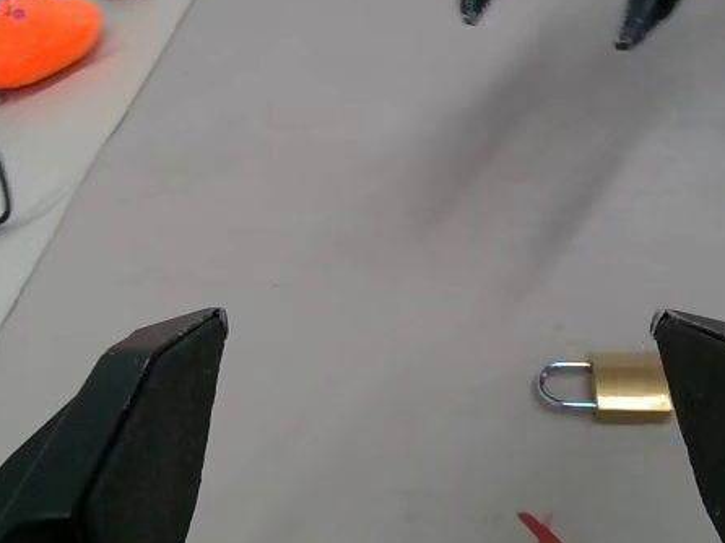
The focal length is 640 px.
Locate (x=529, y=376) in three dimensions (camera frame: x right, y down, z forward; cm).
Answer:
(5.6, 3.5, 20.9)

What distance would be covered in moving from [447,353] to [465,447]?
37mm

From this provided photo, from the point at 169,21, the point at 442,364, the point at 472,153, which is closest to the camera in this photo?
the point at 442,364

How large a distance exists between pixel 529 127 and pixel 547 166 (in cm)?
3.3

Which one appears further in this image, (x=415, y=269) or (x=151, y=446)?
(x=415, y=269)

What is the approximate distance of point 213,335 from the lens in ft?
0.324

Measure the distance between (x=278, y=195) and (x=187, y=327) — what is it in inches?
8.67

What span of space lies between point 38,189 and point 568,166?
271mm

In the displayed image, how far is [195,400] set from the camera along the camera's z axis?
0.090m

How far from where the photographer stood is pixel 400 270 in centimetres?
25.5

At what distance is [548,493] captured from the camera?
0.180 meters

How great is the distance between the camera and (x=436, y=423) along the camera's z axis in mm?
203

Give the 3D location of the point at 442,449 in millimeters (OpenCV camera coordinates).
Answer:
(25, 56, 196)

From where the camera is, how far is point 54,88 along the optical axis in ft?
1.412

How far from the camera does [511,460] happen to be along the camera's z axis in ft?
0.621

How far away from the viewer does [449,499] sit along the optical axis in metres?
0.184

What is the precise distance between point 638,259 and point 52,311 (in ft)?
0.789

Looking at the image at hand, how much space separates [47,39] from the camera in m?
0.421

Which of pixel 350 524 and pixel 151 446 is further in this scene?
pixel 350 524

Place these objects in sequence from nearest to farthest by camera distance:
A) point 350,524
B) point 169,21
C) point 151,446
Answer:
point 151,446
point 350,524
point 169,21

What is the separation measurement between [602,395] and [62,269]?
0.777 feet

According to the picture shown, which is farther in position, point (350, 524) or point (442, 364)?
point (442, 364)

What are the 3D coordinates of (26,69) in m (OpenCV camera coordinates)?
(-0.215, -0.130, 0.415)
